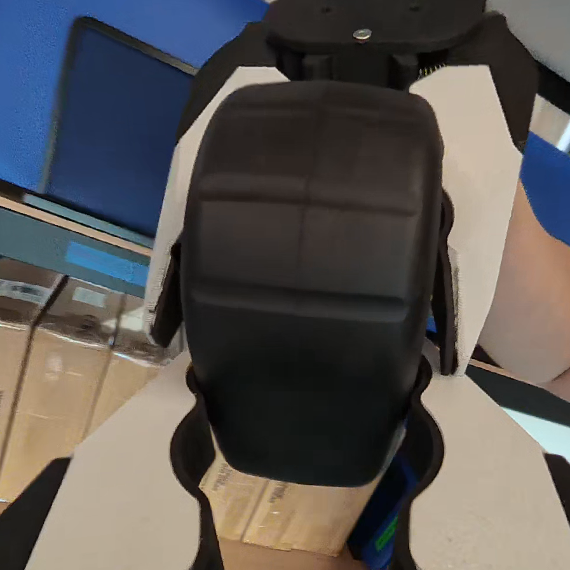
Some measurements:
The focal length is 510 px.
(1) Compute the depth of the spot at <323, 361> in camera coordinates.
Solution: roughly 10.0 centimetres
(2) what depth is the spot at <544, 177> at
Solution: roughly 75.4 centimetres
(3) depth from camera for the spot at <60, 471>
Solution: roughly 8.6 centimetres
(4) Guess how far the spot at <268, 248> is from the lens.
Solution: roughly 9.8 centimetres
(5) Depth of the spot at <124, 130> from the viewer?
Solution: roughly 63.1 centimetres
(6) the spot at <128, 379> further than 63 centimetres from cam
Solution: yes
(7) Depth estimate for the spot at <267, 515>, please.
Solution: roughly 91.5 centimetres
